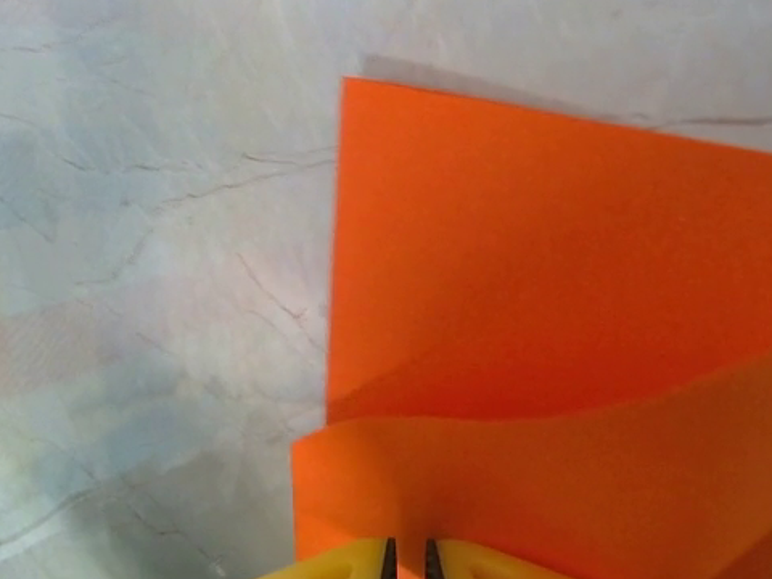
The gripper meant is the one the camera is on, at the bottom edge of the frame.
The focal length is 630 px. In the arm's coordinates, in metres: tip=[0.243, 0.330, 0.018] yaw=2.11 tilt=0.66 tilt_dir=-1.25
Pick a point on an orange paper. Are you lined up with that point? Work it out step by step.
Orange paper: at (689, 317)
Where the gripper would land if lowered straight down: (420, 561)
Error right in the image ≈ 0.032 m
Error up in the image ≈ 0.043 m
Image right, in the arm's axes = (cos(yaw), sin(yaw)) = (cos(2.11), sin(2.11)) = (-0.513, 0.858)
Image up, in the arm's axes = (-sin(yaw), cos(yaw)) = (-0.858, -0.513)
Move = error right * image right + error up * image up = 0.032 * (-0.513, 0.858) + 0.043 * (-0.858, -0.513) = (-0.053, 0.005) m
Goal = tip + move = (0.243, 0.330) + (-0.053, 0.005) = (0.190, 0.335) m
Distance to move = sqrt((-0.053)^2 + 0.005^2) = 0.053 m
Lined up (within 0.02 m)? 0.053 >= 0.02, so no
